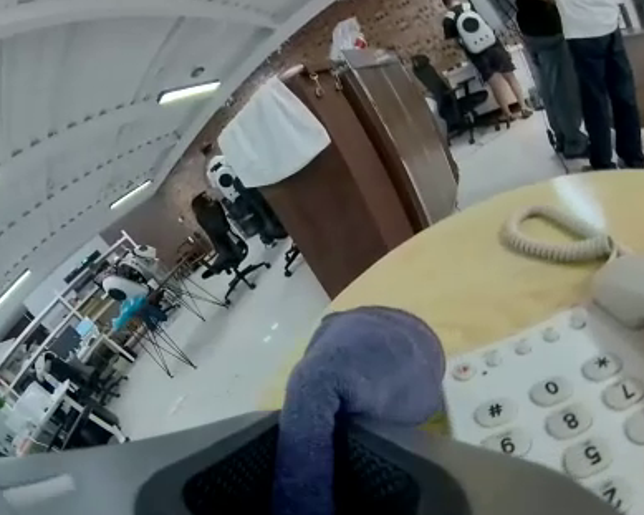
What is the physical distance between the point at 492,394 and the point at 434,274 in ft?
0.51

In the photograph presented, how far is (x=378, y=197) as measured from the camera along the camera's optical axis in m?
0.77

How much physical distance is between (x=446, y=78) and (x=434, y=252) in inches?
134.15

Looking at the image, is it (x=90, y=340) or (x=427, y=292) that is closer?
(x=427, y=292)

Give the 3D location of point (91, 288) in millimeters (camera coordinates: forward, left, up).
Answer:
(3641, 4354, -469)

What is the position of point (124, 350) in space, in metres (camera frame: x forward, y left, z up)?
(3.273, 3.293, -1.466)

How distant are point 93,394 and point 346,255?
4.04 metres

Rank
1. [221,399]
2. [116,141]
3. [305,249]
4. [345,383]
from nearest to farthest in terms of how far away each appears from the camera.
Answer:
1. [345,383]
2. [305,249]
3. [221,399]
4. [116,141]

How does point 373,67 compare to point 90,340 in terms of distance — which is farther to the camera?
point 90,340

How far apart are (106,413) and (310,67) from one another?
11.395ft

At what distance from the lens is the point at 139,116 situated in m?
3.00

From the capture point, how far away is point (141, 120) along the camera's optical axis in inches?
122.31

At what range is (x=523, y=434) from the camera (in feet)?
0.23

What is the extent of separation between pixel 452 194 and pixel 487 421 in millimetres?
1477

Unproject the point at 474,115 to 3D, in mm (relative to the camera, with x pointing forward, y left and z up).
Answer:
(2519, -1761, 1692)

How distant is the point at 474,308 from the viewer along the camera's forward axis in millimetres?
183

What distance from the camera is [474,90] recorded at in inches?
96.68

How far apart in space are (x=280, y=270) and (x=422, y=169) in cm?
187.7

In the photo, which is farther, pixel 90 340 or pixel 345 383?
pixel 90 340

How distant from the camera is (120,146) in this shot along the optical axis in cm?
322.1

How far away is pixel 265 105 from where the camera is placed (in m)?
0.60

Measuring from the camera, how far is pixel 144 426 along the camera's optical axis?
1667 millimetres

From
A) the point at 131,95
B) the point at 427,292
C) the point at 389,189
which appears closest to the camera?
the point at 427,292
